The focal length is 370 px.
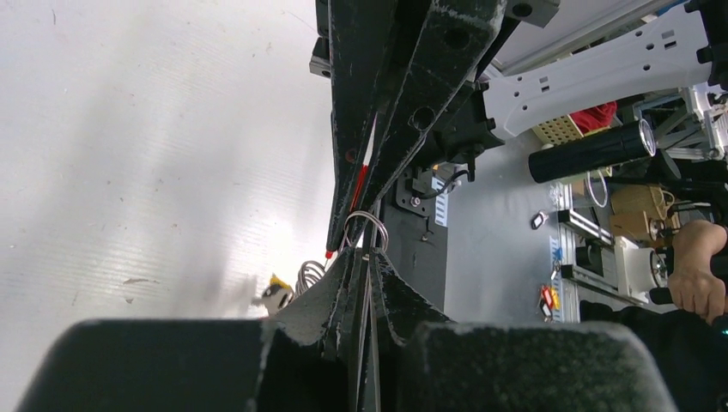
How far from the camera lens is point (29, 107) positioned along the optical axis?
287 mm

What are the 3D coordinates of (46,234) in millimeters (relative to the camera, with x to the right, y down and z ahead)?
(-245, 19, 279)

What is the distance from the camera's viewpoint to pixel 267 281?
0.381 metres

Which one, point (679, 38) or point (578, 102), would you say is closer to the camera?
point (679, 38)

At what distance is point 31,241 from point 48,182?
47 millimetres

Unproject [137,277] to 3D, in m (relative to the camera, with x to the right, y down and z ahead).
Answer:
(-0.195, 0.058, 0.311)

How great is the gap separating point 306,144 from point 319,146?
17 mm

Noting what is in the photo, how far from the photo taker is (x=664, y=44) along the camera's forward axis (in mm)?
328

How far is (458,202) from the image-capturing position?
60.8 centimetres

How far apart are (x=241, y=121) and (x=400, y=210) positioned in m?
0.238

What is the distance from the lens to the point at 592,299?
0.905 metres

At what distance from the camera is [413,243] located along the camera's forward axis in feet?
1.719

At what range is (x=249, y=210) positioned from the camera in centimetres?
38.4

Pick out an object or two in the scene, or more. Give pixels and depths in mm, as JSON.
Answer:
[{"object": "yellow tag", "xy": [276, 281], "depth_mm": 384}]

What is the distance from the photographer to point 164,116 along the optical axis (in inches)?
13.73

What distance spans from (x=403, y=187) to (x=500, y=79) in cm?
18.5

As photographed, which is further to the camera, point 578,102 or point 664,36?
point 578,102

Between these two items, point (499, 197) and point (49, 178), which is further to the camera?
point (499, 197)
